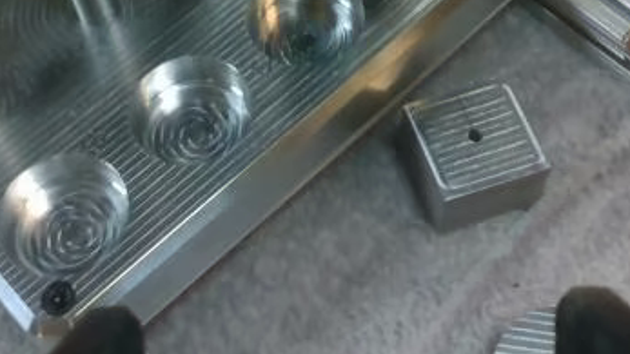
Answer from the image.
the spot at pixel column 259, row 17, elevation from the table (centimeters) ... 5.7
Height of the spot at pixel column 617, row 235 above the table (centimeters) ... 0.0
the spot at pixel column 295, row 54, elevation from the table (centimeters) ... 5.5
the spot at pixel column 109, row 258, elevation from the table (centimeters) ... 5.6
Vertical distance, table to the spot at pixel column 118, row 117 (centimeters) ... 5.6
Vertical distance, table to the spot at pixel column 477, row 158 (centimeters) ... 2.8
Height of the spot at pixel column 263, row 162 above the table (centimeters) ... 5.2
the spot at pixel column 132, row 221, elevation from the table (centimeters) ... 5.5
